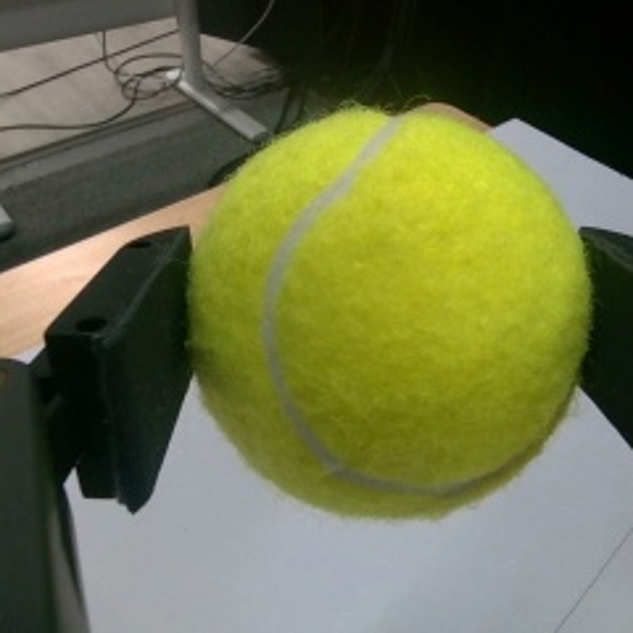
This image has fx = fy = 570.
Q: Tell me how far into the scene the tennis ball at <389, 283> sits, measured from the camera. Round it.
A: 3 in.
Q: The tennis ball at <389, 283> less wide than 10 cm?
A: yes
